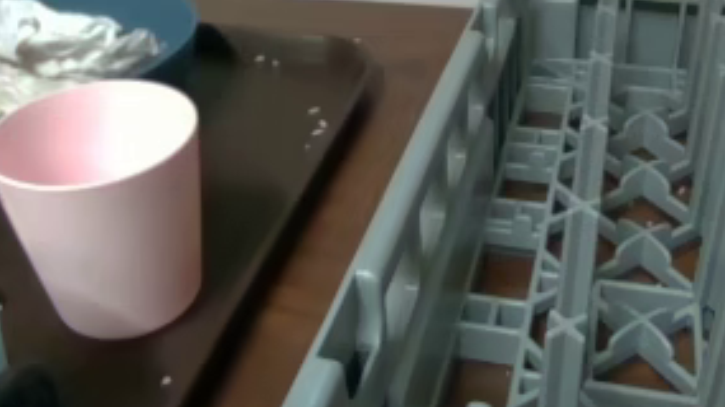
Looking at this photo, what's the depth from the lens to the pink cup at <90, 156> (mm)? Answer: It's 336 mm away.
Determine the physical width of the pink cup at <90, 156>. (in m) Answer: That'd be about 0.067 m.
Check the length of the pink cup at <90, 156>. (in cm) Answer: Probably 9.9 cm.
